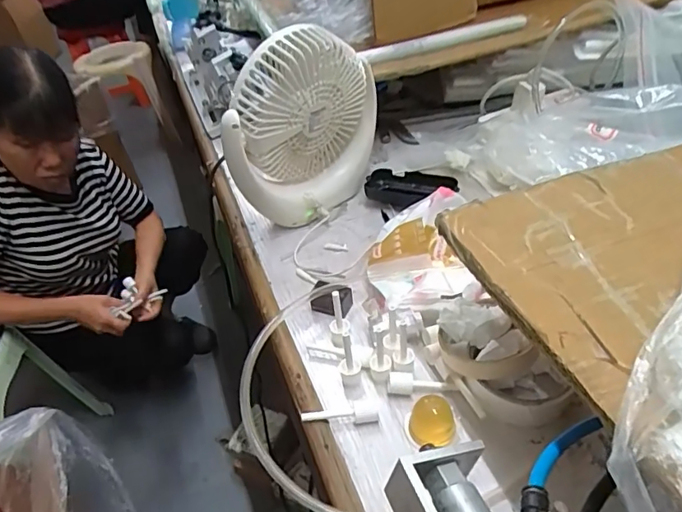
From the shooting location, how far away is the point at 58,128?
2.766 ft

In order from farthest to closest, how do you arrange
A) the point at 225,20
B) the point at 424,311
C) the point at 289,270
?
the point at 225,20 → the point at 289,270 → the point at 424,311

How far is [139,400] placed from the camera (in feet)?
4.36

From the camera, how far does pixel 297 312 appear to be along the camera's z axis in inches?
20.65

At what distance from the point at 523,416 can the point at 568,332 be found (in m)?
0.13

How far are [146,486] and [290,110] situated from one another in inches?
39.41

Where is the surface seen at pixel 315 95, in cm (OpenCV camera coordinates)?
(-2.8, -17.2, 56.1)

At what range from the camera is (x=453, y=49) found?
0.71 meters

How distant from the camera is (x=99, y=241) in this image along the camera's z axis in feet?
3.60

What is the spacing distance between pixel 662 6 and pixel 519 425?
2.226 feet

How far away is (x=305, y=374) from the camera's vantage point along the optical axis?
46.6cm

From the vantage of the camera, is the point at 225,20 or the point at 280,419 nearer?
the point at 280,419

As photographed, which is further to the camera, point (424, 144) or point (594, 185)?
point (424, 144)

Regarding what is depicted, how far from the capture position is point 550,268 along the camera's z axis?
0.34 meters

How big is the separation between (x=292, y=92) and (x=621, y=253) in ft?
1.19

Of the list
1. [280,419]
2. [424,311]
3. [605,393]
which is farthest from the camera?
[280,419]

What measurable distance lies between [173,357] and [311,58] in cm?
93.3

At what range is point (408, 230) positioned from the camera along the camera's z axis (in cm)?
52.5

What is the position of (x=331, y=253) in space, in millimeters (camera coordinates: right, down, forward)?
(-12, -2, 603)

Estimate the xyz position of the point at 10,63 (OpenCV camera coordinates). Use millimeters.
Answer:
(-510, -295, 780)

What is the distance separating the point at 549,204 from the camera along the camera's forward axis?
15.53 inches

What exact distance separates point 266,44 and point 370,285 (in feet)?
0.88

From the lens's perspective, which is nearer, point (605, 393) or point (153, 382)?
point (605, 393)
